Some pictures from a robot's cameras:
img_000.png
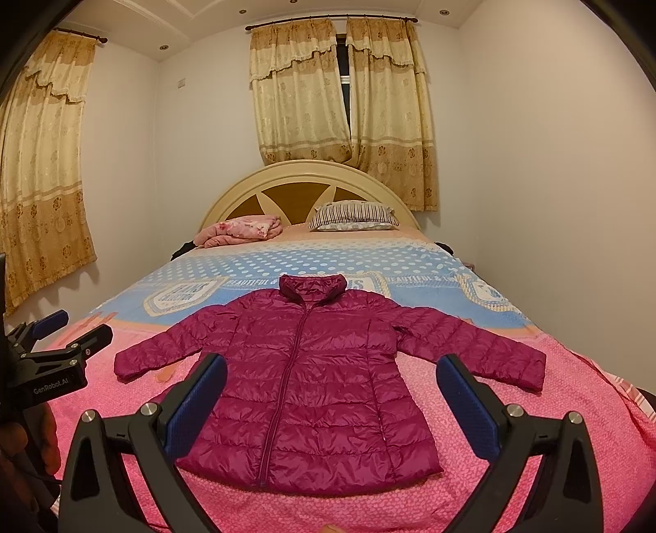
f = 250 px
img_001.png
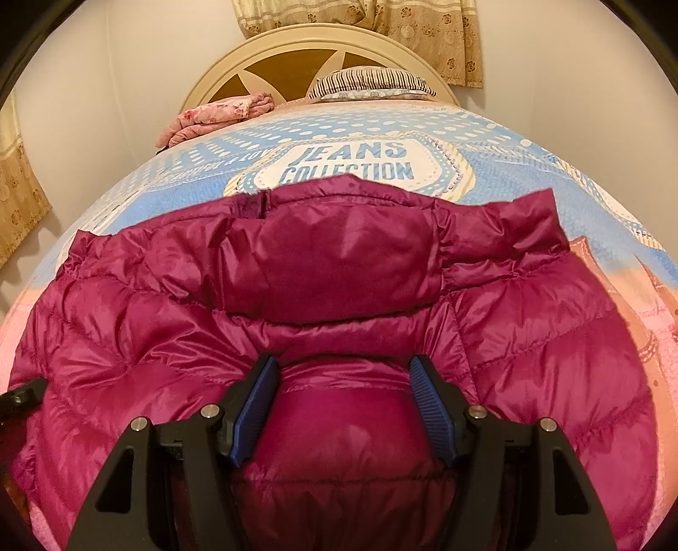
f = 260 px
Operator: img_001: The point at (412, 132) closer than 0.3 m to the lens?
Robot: No
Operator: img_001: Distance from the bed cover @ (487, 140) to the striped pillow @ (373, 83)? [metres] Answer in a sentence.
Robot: The segment joining the striped pillow @ (373, 83) and the bed cover @ (487, 140) has a length of 0.90 m.
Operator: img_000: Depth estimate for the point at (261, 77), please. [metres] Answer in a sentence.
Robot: The point at (261, 77) appears at a camera distance of 1.58 m.
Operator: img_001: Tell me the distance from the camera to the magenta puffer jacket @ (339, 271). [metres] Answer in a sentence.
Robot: The magenta puffer jacket @ (339, 271) appears at a camera distance of 0.11 m.
